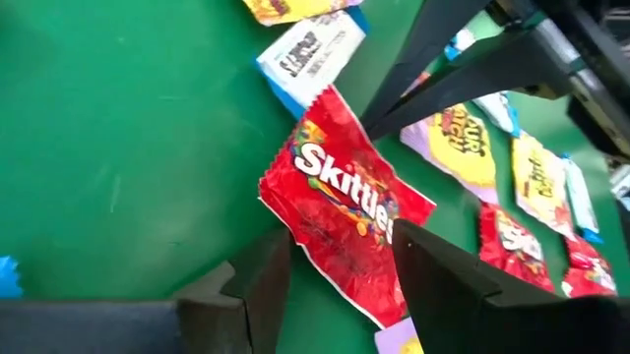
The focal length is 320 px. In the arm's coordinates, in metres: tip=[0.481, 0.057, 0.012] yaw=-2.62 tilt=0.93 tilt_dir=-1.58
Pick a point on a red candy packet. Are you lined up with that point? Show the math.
Red candy packet: at (336, 193)
Spot straight below the gripper: (343, 236)
Error right in the image ≈ -0.005 m
Error up in the image ≈ 0.014 m
Image right, in the arm's axes = (cos(yaw), sin(yaw)) = (cos(-2.62), sin(-2.62)) = (-0.867, -0.498)
Image up, in the arm's axes = (-sin(yaw), cos(yaw)) = (0.498, -0.867)
Move = error right × image right + error up × image up = -0.005 × (-0.867, -0.498) + 0.014 × (0.498, -0.867) = (0.011, -0.010) m
New position = tip + move = (0.481, 0.057) + (0.011, -0.010) = (0.492, 0.047) m
Length of the move = √(0.011² + (-0.010)²) = 0.015 m
Lined up (within 0.02 m)? 0.015 < 0.02, so yes
